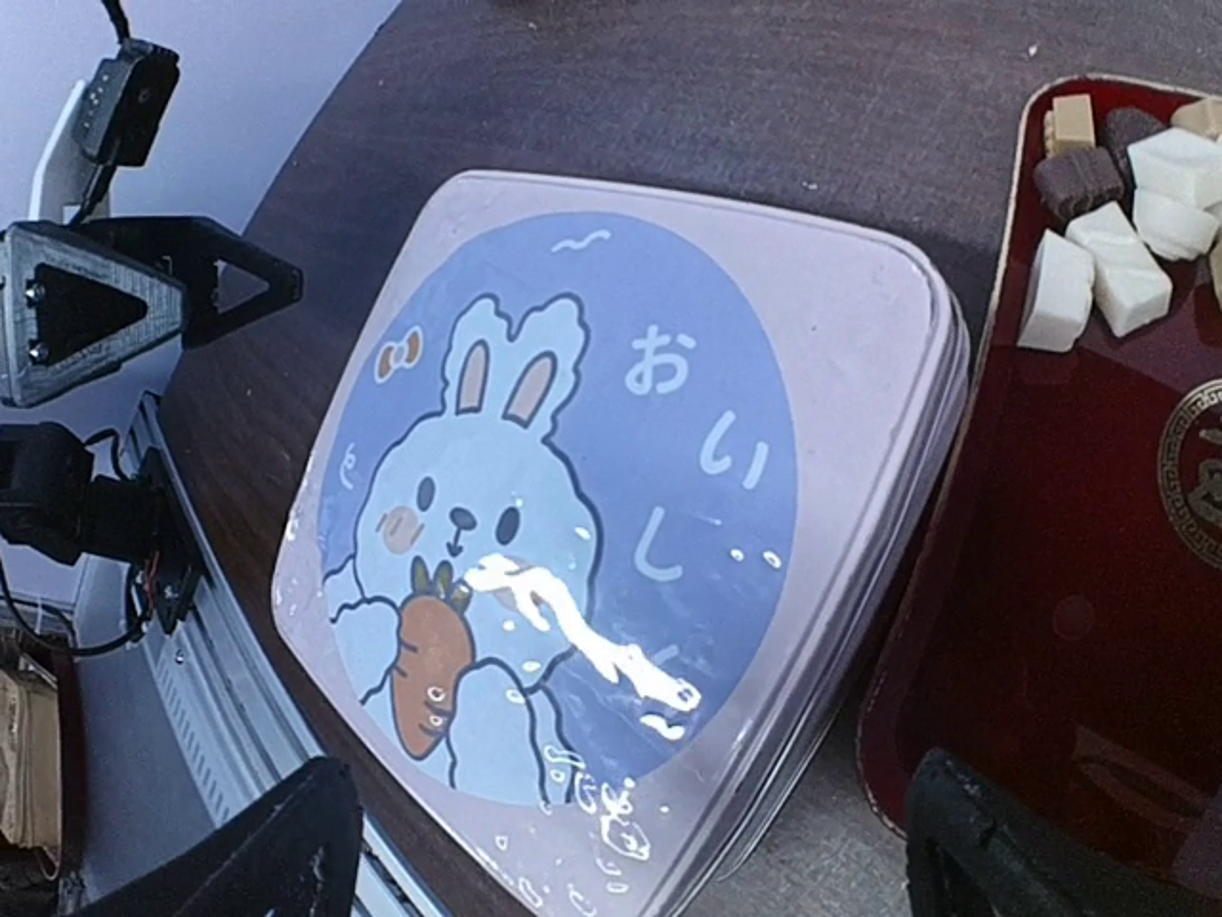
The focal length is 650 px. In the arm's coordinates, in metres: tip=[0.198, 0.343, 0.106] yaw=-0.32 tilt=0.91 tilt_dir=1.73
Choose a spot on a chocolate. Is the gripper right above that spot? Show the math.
Chocolate: at (1075, 182)
Spot straight below the gripper: (719, 774)
Error right in the image: about 0.113 m
Error up in the image: about 0.143 m
Image right, in the arm's axes = (cos(yaw), sin(yaw)) = (cos(-0.32), sin(-0.32)) = (0.949, -0.315)
Image up, in the arm's axes = (-sin(yaw), cos(yaw)) = (0.315, 0.949)
Move = error right * image right + error up * image up = 0.113 * (0.949, -0.315) + 0.143 * (0.315, 0.949) = (0.152, 0.100) m
Goal = tip + move = (0.198, 0.343) + (0.152, 0.100) = (0.350, 0.443) m
Distance to move = sqrt(0.152^2 + 0.100^2) = 0.182 m
Lined up (within 0.02 m)? 0.182 >= 0.02, so no
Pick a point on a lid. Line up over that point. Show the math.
Lid: at (631, 415)
Spot straight below the gripper: (719, 774)
Error right in the image: about -0.013 m
Error up in the image: about 0.078 m
Image right, in the arm's axes = (cos(yaw), sin(yaw)) = (cos(-0.32), sin(-0.32)) = (0.949, -0.315)
Image up, in the arm's axes = (-sin(yaw), cos(yaw)) = (0.315, 0.949)
Move = error right * image right + error up * image up = -0.013 * (0.949, -0.315) + 0.078 * (0.315, 0.949) = (0.012, 0.078) m
Goal = tip + move = (0.198, 0.343) + (0.012, 0.078) = (0.210, 0.421) m
Distance to move = sqrt(0.012^2 + 0.078^2) = 0.079 m
Already lined up (within 0.02 m)? 0.079 >= 0.02, so no
